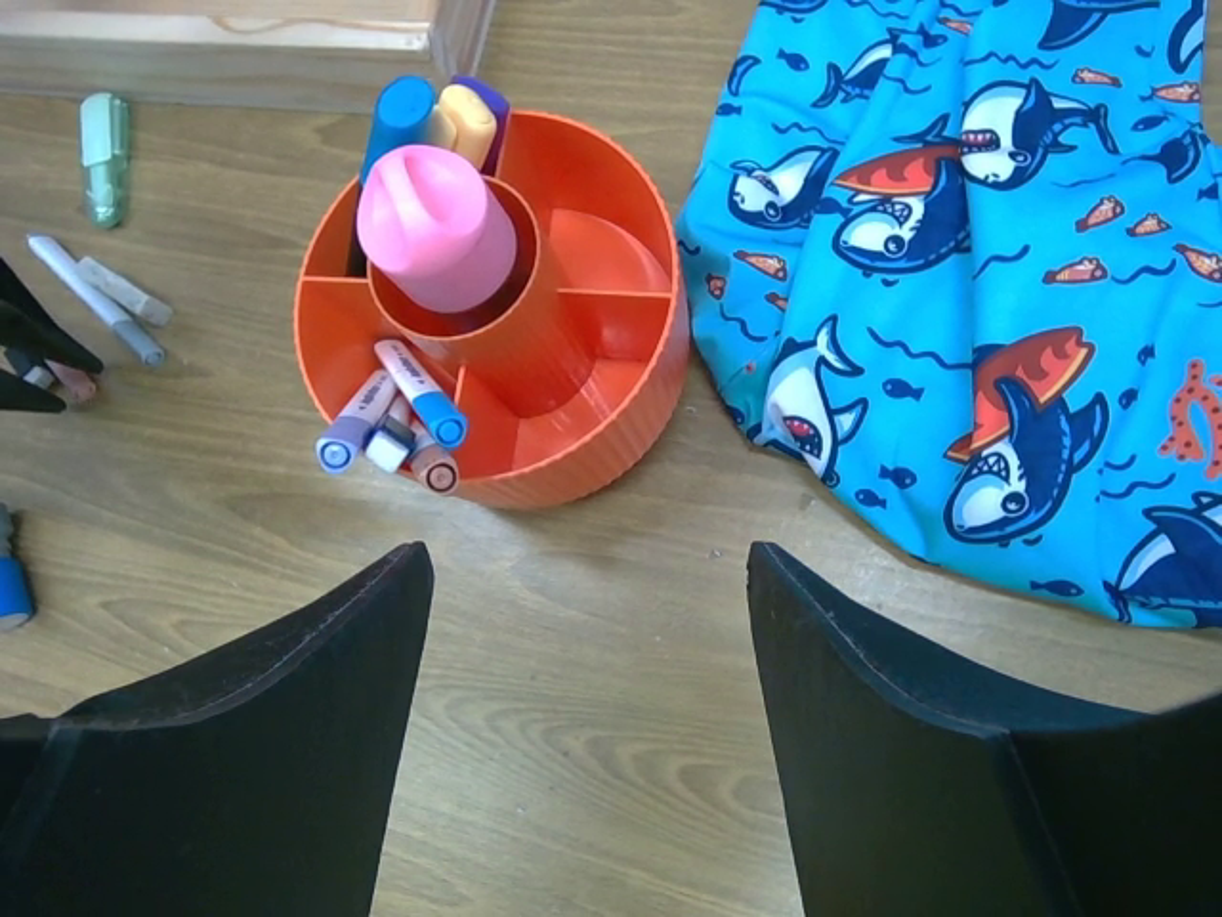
From the camera's point of view, which is nearer: the pink tube or the shark-print cloth?
Answer: the pink tube
Wider than 10 centimeters? I mean the pink tube.
Answer: nope
What's the camera depth reading for the round orange tub?
Answer: 31.0 centimeters
